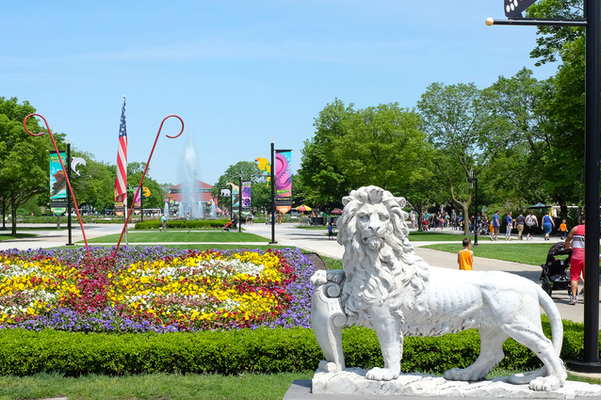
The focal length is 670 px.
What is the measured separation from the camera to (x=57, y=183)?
32.1m

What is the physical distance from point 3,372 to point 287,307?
4.98 metres

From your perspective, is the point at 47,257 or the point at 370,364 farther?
the point at 47,257

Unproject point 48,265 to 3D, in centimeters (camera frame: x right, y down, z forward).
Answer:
(-515, 135, 1350)

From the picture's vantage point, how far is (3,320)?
10.3m

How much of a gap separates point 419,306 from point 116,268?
29.5ft

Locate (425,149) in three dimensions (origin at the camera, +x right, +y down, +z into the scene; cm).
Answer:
(890, -366, 4913)

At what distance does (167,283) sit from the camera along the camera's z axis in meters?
12.2

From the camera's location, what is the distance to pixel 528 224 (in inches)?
1952

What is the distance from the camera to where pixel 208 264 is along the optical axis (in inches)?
536

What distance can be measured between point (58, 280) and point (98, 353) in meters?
4.54

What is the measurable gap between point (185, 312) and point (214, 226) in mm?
48446

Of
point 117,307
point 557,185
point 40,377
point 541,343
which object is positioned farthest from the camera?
point 557,185

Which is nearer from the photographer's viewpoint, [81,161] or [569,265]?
[569,265]

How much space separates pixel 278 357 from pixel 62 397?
2.61m

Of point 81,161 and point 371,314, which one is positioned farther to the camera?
point 81,161

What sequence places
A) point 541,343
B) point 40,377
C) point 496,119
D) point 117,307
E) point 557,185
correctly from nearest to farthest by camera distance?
point 541,343
point 40,377
point 117,307
point 557,185
point 496,119

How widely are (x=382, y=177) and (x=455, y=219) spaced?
29.7 m

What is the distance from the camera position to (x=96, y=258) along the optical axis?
14511 millimetres

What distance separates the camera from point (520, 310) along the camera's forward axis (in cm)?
591

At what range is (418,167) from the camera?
161 feet

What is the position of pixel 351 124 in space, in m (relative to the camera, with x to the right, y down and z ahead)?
(3.61, -5.37, 48.28)

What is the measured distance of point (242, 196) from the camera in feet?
210
